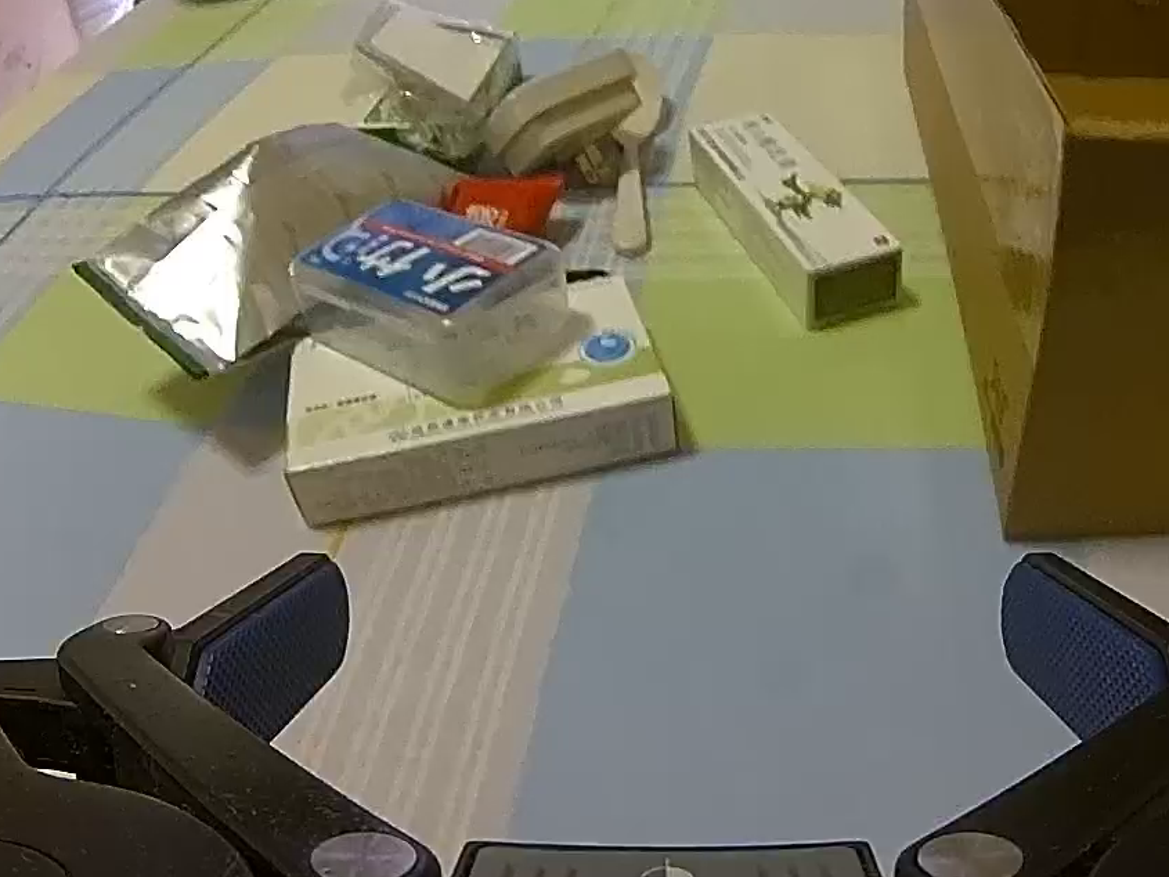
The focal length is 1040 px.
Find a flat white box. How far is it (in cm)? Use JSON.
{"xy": [483, 429], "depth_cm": 30.5}
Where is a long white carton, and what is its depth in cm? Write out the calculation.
Position in the image: (794, 222)
Endpoints: (750, 257), (836, 180)
Span in pixels = √((836 − 750)² + (257 − 180)²) = 115 px
Actual span ≈ 4.6 cm
Depth = focal length × actual span / span in pixels = 1040 × 4.6 / 115 = 41.6 cm
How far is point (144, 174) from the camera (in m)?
0.531
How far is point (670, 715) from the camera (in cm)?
25.0
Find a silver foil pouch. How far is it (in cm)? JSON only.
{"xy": [213, 249], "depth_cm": 34.9}
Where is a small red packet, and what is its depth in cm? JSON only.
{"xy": [507, 197], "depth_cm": 42.4}
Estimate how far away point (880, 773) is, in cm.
23.0
